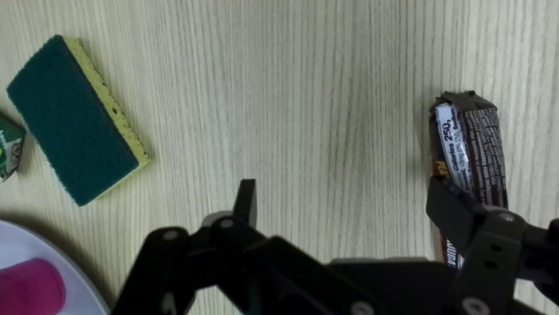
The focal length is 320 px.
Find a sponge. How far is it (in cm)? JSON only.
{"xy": [72, 122], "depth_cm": 23.2}
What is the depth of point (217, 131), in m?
0.22
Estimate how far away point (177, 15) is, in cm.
21.7
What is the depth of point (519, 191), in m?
0.17
